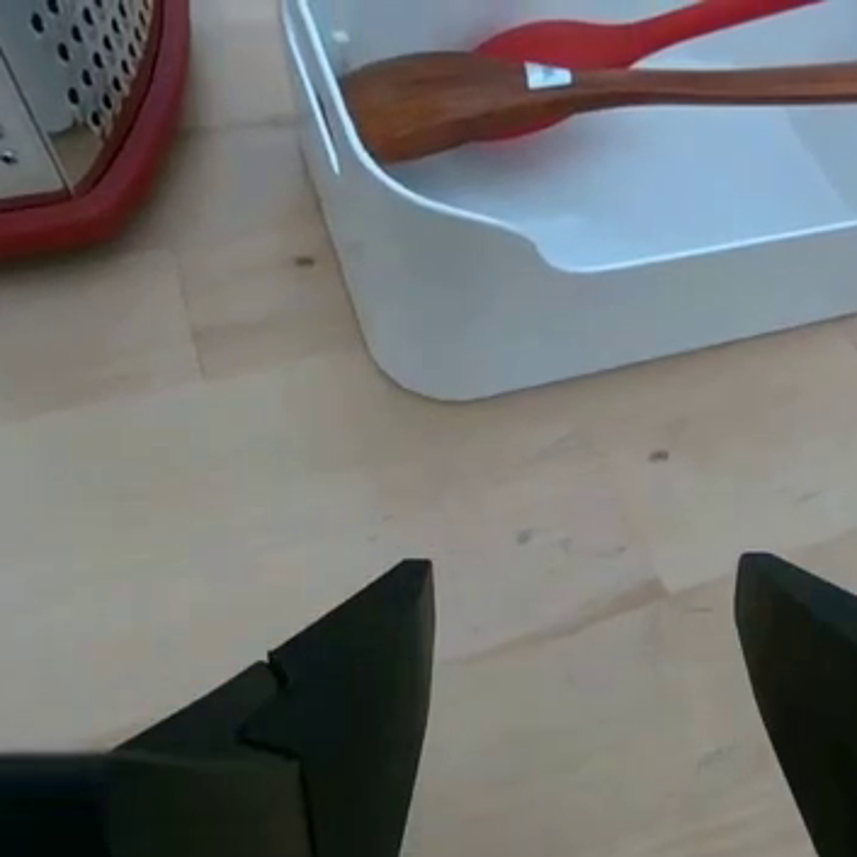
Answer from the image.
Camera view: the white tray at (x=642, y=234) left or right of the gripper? right
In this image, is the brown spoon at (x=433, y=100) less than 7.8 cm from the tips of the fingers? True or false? false
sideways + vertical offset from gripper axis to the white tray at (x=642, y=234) 3.4 cm right, 3.2 cm up
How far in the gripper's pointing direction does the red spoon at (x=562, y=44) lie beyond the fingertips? 17.2 cm
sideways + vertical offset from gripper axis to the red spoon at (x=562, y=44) 0.6 cm right, 8.9 cm up
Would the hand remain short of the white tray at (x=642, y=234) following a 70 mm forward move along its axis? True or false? true
